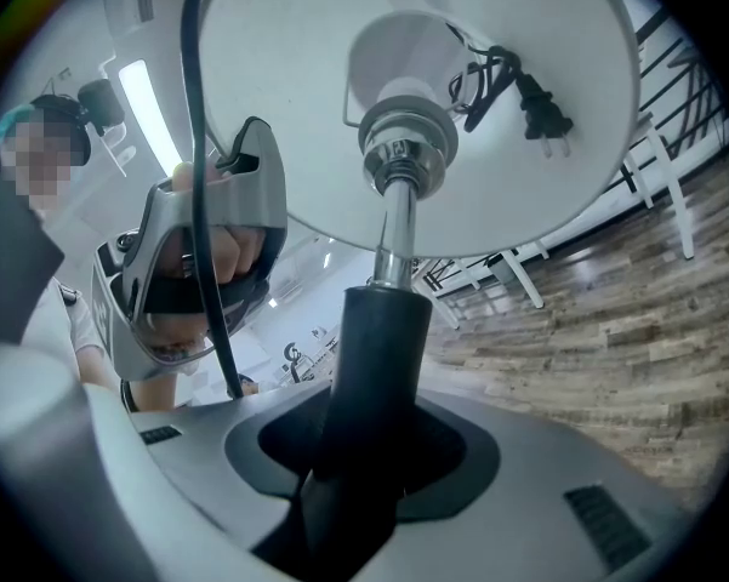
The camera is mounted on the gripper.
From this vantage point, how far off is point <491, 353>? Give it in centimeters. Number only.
121.7
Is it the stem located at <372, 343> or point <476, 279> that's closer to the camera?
stem located at <372, 343>
